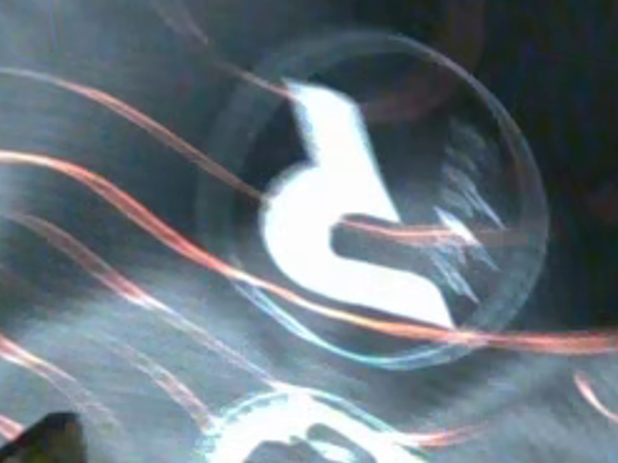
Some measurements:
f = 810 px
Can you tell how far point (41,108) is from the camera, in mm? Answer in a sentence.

In this image, the depth of point (41,108) is roughly 135 millimeters.

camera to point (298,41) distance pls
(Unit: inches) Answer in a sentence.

The camera is separated from point (298,41) by 4.6 inches.

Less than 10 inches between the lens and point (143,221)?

Yes

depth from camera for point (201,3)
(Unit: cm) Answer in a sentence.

The camera sees point (201,3) at a depth of 12.0 centimeters.

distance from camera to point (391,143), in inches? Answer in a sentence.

The camera sees point (391,143) at a depth of 4.6 inches.

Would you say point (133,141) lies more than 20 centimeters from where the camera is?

No

